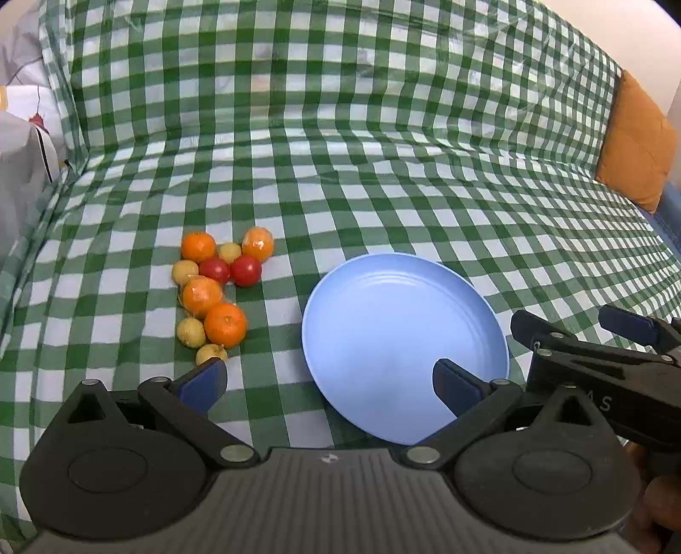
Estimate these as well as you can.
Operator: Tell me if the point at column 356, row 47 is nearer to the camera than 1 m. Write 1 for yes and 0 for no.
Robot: 1
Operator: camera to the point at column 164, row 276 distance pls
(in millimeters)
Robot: Estimated at 307 mm.
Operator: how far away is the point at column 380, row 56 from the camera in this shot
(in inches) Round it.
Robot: 18 in or so.
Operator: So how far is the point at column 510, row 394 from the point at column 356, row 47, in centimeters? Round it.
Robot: Somewhere around 58 cm.
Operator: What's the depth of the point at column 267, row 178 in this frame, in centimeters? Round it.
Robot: I'd estimate 43 cm.
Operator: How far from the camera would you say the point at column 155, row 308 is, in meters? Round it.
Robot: It's 0.28 m away.
